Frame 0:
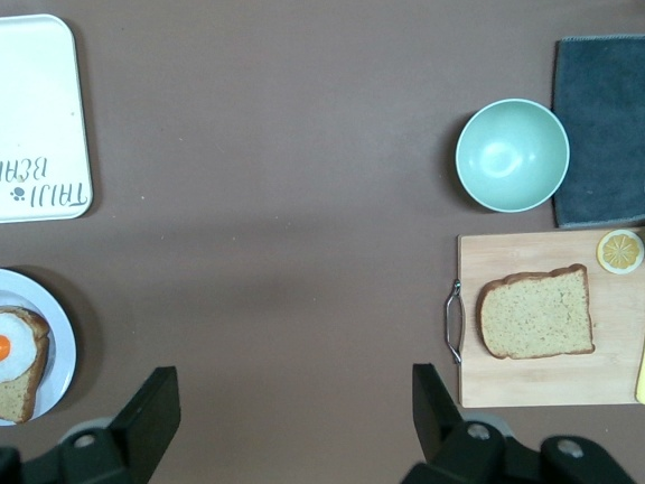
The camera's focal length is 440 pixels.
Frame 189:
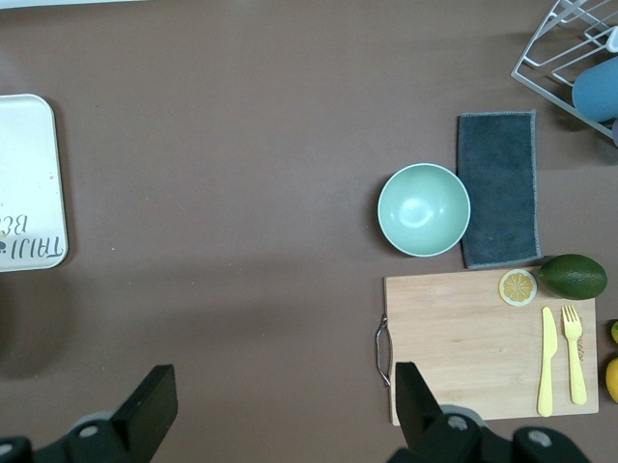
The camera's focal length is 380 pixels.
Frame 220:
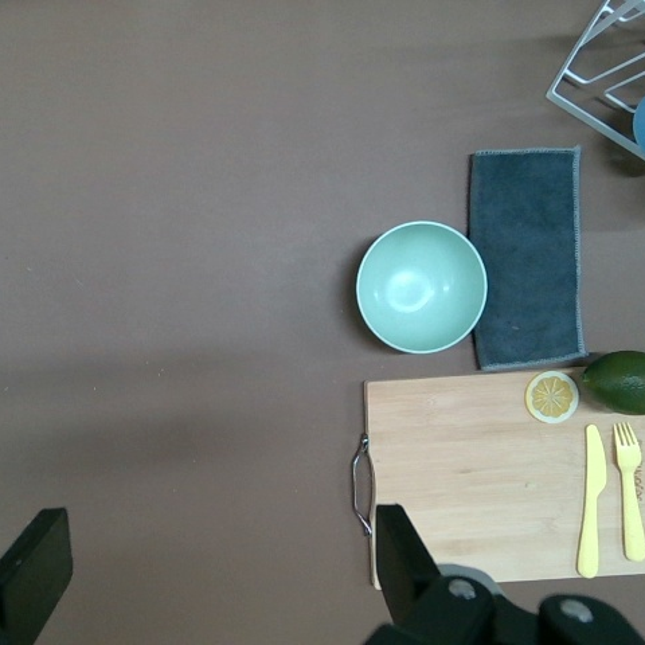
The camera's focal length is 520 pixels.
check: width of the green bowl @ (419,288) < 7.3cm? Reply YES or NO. NO
